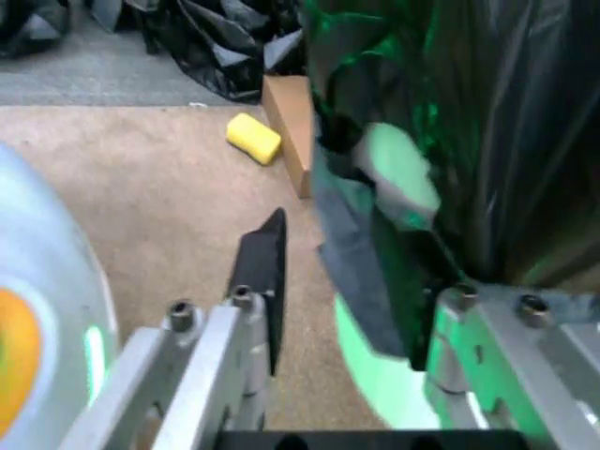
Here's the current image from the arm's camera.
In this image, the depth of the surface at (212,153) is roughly 644 mm.
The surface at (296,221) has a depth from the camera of 600 mm.
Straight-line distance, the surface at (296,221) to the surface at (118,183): 327 mm.
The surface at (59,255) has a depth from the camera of 228 mm.
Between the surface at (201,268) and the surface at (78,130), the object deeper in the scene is the surface at (78,130).
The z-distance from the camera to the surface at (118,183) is 542 mm.
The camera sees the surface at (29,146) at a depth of 546 mm.
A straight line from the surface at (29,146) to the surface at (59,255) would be 458 mm long.
